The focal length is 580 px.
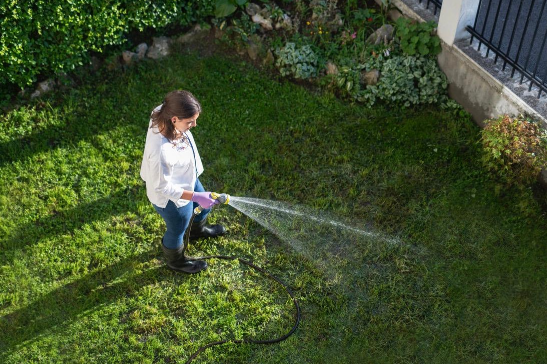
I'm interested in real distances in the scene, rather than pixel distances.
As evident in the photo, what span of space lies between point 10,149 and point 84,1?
182cm

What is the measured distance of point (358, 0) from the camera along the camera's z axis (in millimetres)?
7548

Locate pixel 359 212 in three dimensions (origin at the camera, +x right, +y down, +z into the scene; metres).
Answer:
(0.87, 0.30, 5.80)

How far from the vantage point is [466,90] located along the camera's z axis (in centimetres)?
650

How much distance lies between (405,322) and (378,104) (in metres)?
2.83

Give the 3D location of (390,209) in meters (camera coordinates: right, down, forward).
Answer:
(1.18, 0.27, 5.80)

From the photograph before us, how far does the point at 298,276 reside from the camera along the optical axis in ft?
17.4

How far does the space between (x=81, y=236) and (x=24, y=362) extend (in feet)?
4.31

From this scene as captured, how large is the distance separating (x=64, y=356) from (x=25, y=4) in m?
3.62

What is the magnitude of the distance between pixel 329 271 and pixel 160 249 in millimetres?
1626

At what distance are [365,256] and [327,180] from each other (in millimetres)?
1024

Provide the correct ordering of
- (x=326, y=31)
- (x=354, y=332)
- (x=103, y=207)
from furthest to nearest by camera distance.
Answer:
(x=326, y=31), (x=103, y=207), (x=354, y=332)

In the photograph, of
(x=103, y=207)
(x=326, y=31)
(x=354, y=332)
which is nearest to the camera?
(x=354, y=332)

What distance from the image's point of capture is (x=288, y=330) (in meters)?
4.92

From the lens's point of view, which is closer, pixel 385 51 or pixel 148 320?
pixel 148 320

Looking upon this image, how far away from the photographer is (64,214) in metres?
5.78

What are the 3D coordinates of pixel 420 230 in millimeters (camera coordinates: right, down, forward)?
(1431, 470, 5601)

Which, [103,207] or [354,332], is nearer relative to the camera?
[354,332]

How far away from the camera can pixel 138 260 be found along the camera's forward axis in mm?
5447

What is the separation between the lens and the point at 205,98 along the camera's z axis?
6.91m

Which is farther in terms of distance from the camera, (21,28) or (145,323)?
(21,28)

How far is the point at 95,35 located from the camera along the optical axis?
6.60 metres

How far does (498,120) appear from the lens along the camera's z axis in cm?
576
